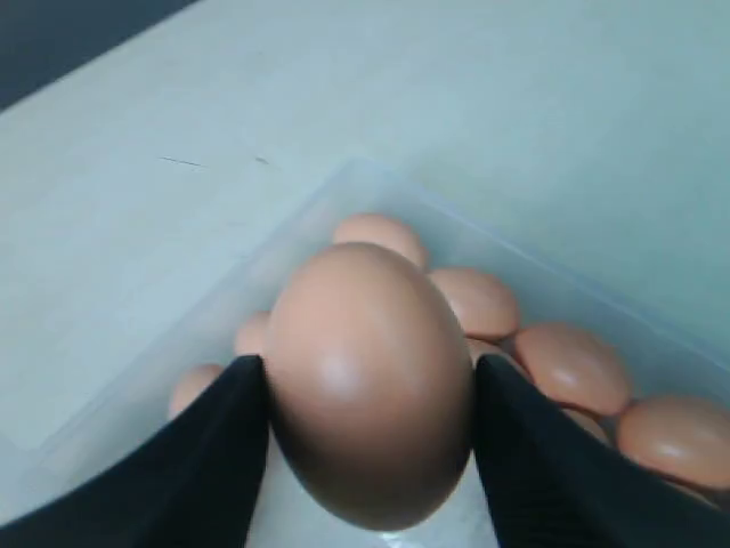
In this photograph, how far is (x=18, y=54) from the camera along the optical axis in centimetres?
65.9

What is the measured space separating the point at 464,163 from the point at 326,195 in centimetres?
10.4

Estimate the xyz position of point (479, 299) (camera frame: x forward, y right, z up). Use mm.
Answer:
(289, 60, -26)

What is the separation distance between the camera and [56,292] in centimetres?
34.6

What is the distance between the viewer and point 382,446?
99mm

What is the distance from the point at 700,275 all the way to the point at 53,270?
0.404 m

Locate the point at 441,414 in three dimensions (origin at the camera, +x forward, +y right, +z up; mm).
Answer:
(102, 14, -30)

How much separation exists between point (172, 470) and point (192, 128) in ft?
1.279

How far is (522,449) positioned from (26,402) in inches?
11.99

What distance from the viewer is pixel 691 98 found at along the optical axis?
1.461 feet

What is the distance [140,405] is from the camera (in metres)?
0.258

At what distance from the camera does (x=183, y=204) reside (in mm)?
387

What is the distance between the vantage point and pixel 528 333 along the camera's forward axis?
0.284 metres

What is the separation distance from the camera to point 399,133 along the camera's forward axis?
0.428 metres

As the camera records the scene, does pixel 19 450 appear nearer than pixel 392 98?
Yes

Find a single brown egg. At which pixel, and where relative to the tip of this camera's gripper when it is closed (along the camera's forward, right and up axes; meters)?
(371, 378), offset (-0.020, 0.000, 0.009)

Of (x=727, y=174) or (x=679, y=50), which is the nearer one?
(x=727, y=174)

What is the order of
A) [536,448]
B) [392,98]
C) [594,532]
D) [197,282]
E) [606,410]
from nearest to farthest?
[594,532], [536,448], [606,410], [197,282], [392,98]
